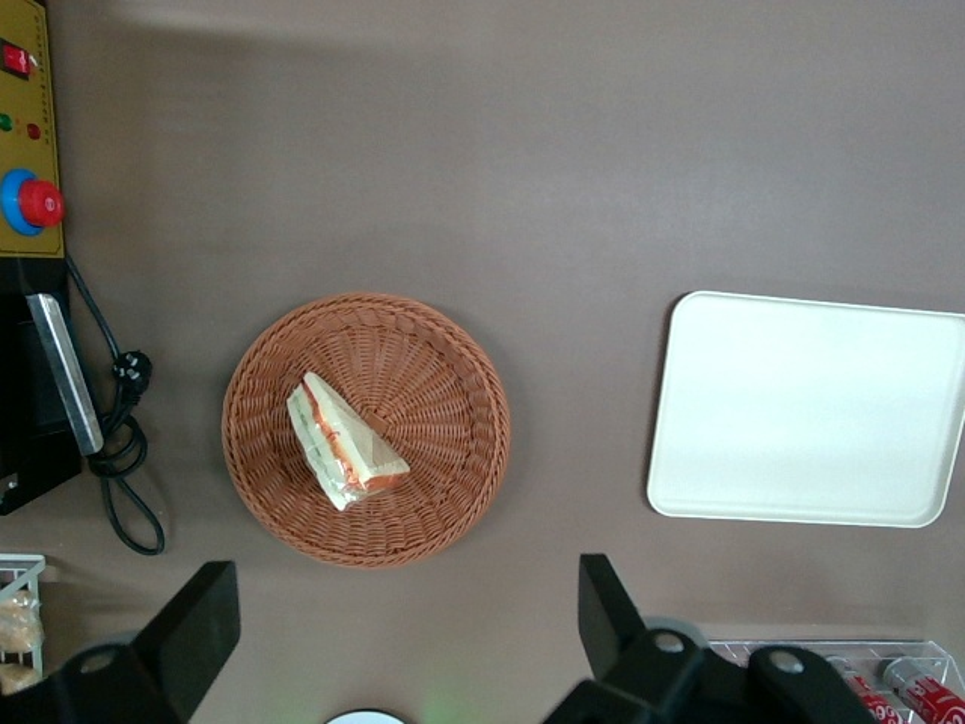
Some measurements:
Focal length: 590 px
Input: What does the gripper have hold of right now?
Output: The gripper doesn't appear to be holding anything, as the space between its two black fingers is open.
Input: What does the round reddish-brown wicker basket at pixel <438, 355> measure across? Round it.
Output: 29 centimetres
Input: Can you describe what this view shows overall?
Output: A plain grey-brown surface is seen from above, with a wrapped sandwich in a round woven basket and an empty white tray to the right. A black and yellow machine with a coiled power cord is at the left edge. Dark gripper parts, red cans in a clear container and part of a white rack are along the bottom.
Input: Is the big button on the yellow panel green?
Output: No, the big button on the yellow panel is red, with a blue ring around it.
